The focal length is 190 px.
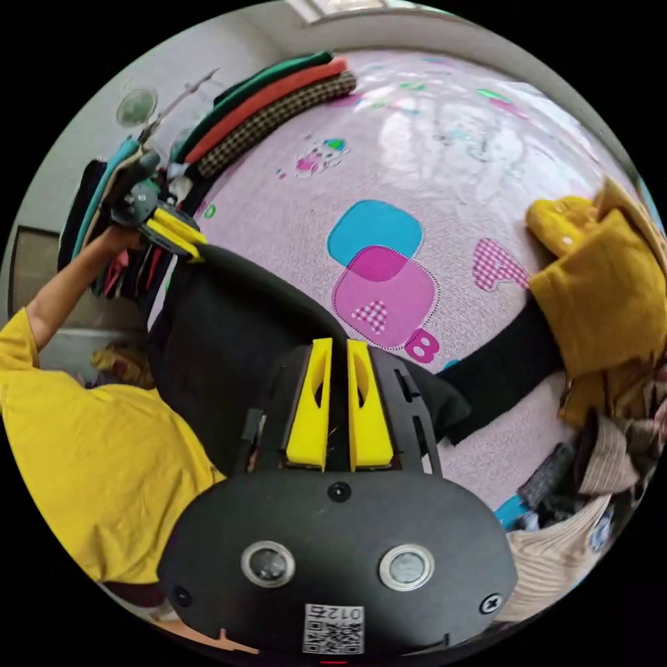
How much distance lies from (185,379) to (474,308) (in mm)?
492

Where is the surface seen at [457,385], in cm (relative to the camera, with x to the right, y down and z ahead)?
(16.2, 6.1, 21.6)

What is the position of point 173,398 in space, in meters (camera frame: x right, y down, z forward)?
(-0.335, 0.125, 0.312)

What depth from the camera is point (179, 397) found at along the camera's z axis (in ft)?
0.999

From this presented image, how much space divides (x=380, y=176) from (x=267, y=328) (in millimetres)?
336

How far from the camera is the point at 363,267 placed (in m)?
0.277

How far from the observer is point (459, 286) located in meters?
0.230

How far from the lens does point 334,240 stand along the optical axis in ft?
0.966

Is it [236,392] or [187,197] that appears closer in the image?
[236,392]

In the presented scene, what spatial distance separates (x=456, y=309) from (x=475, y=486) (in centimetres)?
27.6

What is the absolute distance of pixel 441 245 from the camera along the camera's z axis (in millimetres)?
240

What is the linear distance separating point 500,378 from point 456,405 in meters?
0.077

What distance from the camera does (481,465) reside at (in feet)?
0.652

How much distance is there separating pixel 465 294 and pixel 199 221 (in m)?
0.694

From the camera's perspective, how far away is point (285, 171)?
0.344m

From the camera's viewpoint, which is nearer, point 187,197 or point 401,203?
point 401,203

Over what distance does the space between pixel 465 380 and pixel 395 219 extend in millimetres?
259

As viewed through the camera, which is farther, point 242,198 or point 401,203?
point 242,198

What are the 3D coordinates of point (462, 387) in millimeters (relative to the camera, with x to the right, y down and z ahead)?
(168, 63, 213)

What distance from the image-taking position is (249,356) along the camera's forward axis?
24.9cm

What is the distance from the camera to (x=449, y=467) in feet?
0.710
